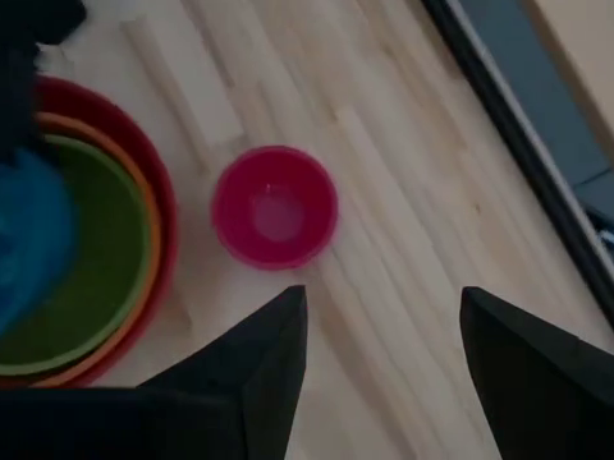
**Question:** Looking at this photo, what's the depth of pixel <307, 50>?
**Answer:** 47.4cm

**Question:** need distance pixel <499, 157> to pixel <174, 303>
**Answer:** 38.1cm

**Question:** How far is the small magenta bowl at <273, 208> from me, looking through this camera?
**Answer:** 43.4cm

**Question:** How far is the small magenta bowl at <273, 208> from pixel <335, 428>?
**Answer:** 22.8cm

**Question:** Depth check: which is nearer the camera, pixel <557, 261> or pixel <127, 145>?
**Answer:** pixel <127, 145>

